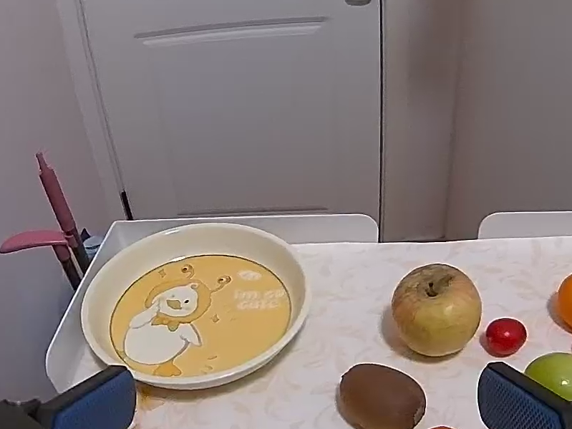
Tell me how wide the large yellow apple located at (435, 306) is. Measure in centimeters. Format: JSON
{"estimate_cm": 6.8}
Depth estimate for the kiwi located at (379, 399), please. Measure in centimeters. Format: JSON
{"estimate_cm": 35.8}
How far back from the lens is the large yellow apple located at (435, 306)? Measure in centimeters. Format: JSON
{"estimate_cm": 39.3}
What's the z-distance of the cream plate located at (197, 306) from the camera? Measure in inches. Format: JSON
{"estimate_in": 18.8}
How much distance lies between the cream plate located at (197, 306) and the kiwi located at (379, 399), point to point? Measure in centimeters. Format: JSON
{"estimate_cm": 19.9}
